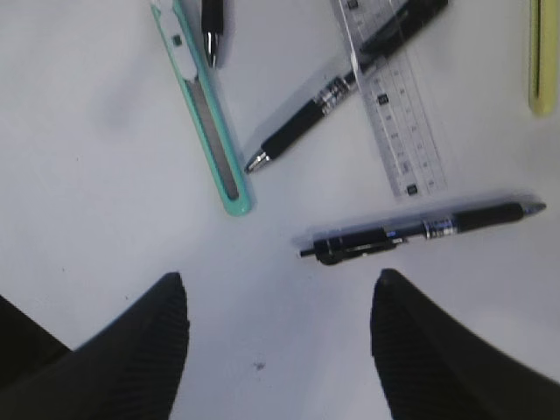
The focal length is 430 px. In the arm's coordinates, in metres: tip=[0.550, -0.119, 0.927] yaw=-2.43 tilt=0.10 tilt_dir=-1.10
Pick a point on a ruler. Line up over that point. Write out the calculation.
Ruler: pixel (395, 100)
Spot straight below the gripper: (268, 164)
Offset right in the picture ~ 0.070 m
Offset up in the picture ~ 0.035 m
Picture right, in the arm's axes = (cos(yaw), sin(yaw)) = (cos(-2.43), sin(-2.43)) = (-0.757, -0.653)
Picture up, in the arm's axes = (-sin(yaw), cos(yaw)) = (0.653, -0.757)
Move = offset right * picture right + offset up * picture up = 0.070 * (-0.757, -0.653) + 0.035 * (0.653, -0.757) = (-0.030, -0.072) m
Target = tip + move = (0.550, -0.119) + (-0.030, -0.072) = (0.520, -0.191) m
Length of the move = sqrt((-0.030)**2 + (-0.072)**2) = 0.078 m
Lined up before moving (within 0.02 m)? 0.078 >= 0.02, so no
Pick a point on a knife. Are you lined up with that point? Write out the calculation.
Knife: pixel (203, 115)
Spot straight below the gripper: (268, 164)
Offset right in the picture ~ -0.035 m
Offset up in the picture ~ 0.027 m
Picture right, in the arm's axes = (cos(yaw), sin(yaw)) = (cos(-2.43), sin(-2.43)) = (-0.757, -0.653)
Picture up, in the arm's axes = (-sin(yaw), cos(yaw)) = (0.653, -0.757)
Move = offset right * picture right + offset up * picture up = -0.035 * (-0.757, -0.653) + 0.027 * (0.653, -0.757) = (0.044, 0.002) m
Target = tip + move = (0.550, -0.119) + (0.044, 0.002) = (0.594, -0.117) m
Length of the move = sqrt(0.044**2 + 0.002**2) = 0.044 m
Lined up (within 0.02 m)? 0.044 >= 0.02, so no
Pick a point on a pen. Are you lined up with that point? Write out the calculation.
Pen: pixel (420, 229)
Spot straight below the gripper: (268, 164)
Offset right in the picture ~ 0.089 m
Offset up in the picture ~ -0.039 m
Picture right, in the arm's axes = (cos(yaw), sin(yaw)) = (cos(-2.43), sin(-2.43)) = (-0.757, -0.653)
Picture up, in the arm's axes = (-sin(yaw), cos(yaw)) = (0.653, -0.757)
Move = offset right * picture right + offset up * picture up = 0.089 * (-0.757, -0.653) + (-0.039) * (0.653, -0.757) = (-0.093, -0.029) m
Target = tip + move = (0.550, -0.119) + (-0.093, -0.029) = (0.457, -0.148) m
Length of the move = sqrt((-0.093)**2 + (-0.029)**2) = 0.097 m
Lined up (within 0.02 m)? 0.097 >= 0.02, so no
